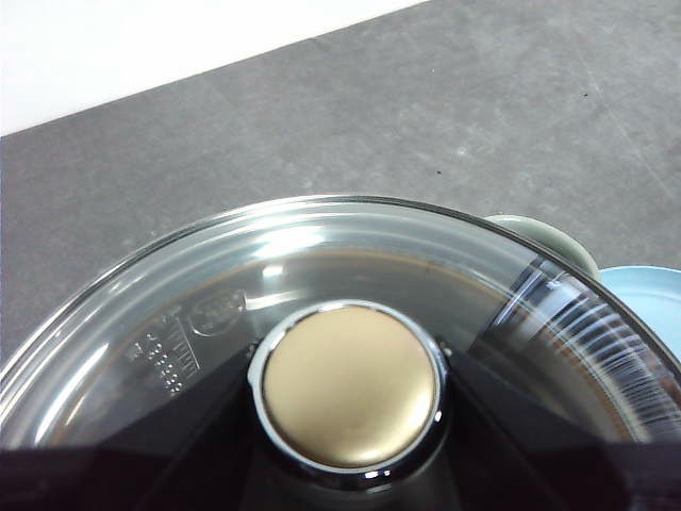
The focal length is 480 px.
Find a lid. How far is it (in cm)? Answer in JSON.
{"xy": [187, 308], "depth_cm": 16.8}
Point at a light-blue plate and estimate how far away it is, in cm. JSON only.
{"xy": [649, 287], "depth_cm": 34.7}
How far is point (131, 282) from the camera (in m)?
0.167
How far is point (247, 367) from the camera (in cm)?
11.2
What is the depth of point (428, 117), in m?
0.505
